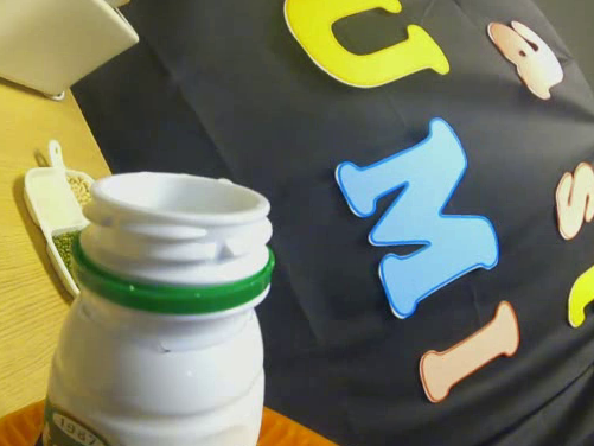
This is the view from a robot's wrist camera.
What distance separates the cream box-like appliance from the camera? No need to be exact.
34 cm
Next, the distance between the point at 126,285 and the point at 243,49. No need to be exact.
82 cm
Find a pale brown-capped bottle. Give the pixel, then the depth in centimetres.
I can't answer that: there isn't a pale brown-capped bottle in the photo.
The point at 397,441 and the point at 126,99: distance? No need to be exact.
108 cm
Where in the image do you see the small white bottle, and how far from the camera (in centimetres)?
157,365, 7 cm
